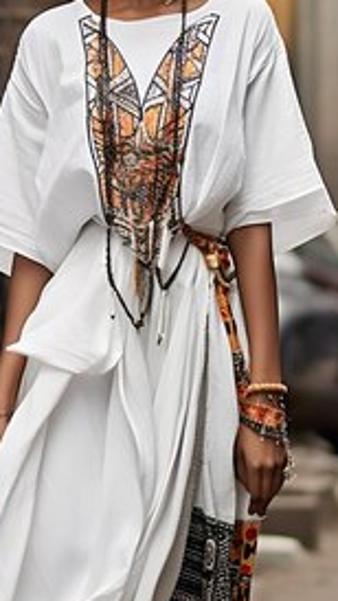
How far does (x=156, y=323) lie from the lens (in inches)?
213

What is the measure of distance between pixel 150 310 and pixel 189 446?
0.24m

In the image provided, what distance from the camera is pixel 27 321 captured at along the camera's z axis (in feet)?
18.0

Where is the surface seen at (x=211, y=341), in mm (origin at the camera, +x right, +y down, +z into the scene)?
(71, 67, 5435)

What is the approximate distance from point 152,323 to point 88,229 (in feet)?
0.64

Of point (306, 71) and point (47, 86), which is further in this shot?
point (306, 71)

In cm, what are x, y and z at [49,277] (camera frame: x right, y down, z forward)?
(-20, -4, 554)

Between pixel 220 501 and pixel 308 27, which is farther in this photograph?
pixel 308 27

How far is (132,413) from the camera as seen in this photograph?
533cm

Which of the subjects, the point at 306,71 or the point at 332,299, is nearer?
the point at 332,299

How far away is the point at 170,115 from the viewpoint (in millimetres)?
5344

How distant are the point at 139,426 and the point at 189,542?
9.2 inches

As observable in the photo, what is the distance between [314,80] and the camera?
20.8 metres

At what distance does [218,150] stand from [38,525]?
675mm

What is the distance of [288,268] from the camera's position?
49.1ft

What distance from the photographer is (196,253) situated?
215 inches

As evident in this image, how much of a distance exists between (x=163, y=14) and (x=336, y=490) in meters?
8.28

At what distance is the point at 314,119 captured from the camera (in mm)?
20794

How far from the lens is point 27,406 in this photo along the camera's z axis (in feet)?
17.7

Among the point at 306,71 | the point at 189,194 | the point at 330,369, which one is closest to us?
the point at 189,194

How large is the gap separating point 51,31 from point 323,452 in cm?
976

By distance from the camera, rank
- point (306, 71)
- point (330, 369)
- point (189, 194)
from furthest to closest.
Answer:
point (306, 71), point (330, 369), point (189, 194)

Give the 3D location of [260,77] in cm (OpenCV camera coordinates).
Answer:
(15, -37, 541)
